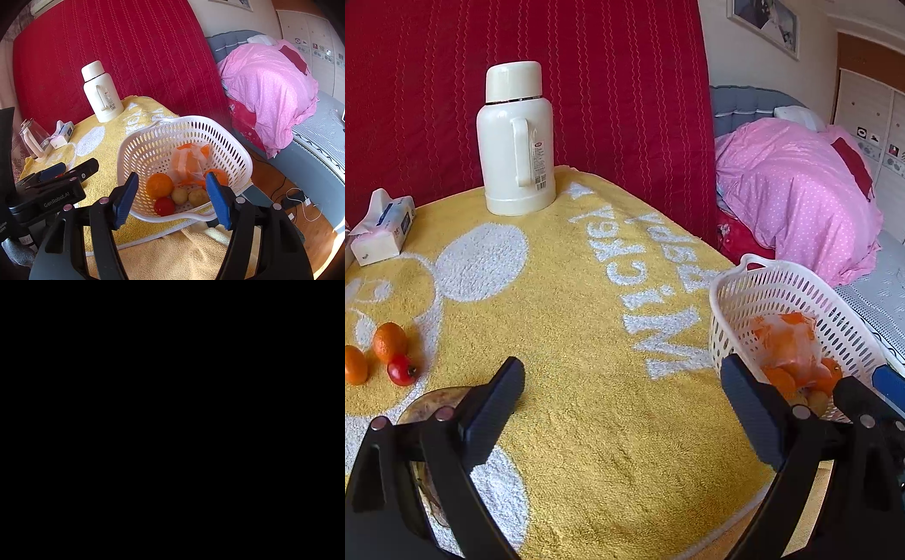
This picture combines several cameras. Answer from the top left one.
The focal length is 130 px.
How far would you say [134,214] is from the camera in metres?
0.11

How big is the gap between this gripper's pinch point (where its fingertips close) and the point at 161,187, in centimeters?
5.3

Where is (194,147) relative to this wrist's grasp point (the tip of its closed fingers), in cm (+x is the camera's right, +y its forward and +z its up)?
(3.6, 7.1, 2.7)

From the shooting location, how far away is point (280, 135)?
65.0 centimetres

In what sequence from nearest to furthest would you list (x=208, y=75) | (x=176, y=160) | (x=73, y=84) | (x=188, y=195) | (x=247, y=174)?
(x=247, y=174) → (x=188, y=195) → (x=176, y=160) → (x=73, y=84) → (x=208, y=75)

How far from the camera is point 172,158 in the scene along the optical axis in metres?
0.20

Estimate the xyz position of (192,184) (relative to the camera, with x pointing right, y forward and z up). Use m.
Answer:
(0.031, 0.177, -0.060)

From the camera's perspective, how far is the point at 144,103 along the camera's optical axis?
1.718 feet

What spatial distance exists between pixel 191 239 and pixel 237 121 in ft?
3.75

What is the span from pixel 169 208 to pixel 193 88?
3.150 feet

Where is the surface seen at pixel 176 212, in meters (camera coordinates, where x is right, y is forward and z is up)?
(0.008, 0.169, -0.101)

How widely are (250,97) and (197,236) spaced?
41.07 inches

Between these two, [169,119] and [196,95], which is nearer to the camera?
[169,119]

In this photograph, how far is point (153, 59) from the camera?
821mm

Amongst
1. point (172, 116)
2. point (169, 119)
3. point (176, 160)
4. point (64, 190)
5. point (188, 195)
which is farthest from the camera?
point (172, 116)

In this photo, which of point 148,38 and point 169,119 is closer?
point 169,119

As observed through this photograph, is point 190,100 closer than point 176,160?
No

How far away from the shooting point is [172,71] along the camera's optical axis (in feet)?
2.90

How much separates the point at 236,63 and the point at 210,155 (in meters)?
1.23

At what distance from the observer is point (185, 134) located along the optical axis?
0.25 meters

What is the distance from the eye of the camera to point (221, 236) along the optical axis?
0.10 m

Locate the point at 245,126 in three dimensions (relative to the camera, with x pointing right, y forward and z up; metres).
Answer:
(0.628, 0.978, 0.126)

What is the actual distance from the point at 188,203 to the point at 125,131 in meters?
0.28

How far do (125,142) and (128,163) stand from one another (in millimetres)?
35

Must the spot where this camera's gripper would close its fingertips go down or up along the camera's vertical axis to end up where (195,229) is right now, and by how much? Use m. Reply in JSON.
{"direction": "down", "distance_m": 0.078}

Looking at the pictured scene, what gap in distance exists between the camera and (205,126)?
0.756 feet

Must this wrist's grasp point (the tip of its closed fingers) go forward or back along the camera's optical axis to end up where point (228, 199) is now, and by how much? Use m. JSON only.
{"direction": "back", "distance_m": 0.052}
